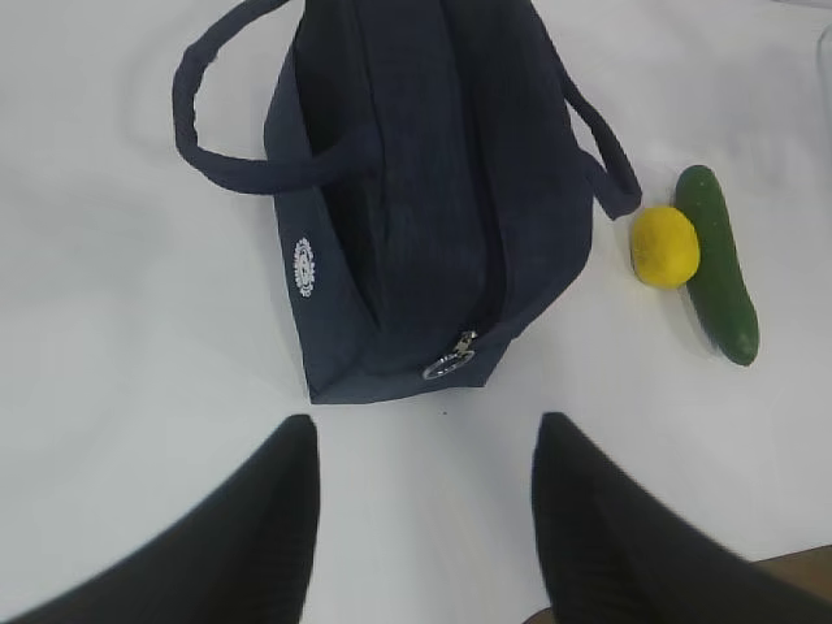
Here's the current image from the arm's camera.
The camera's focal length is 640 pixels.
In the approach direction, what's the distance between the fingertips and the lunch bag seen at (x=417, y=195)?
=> The lunch bag seen at (x=417, y=195): 7.2 in.
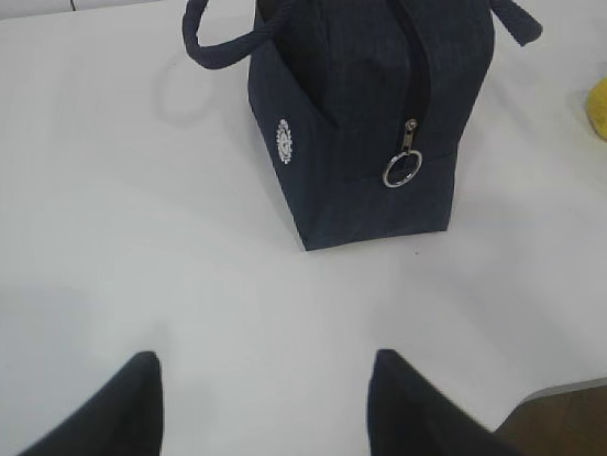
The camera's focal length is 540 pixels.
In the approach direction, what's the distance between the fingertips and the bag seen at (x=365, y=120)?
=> The bag seen at (x=365, y=120): 10.2 in.
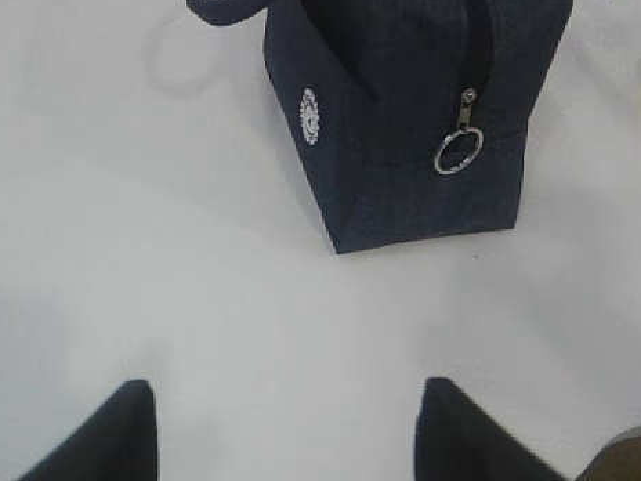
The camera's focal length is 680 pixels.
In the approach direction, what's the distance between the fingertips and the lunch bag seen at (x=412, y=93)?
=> The lunch bag seen at (x=412, y=93): 10.3 in.
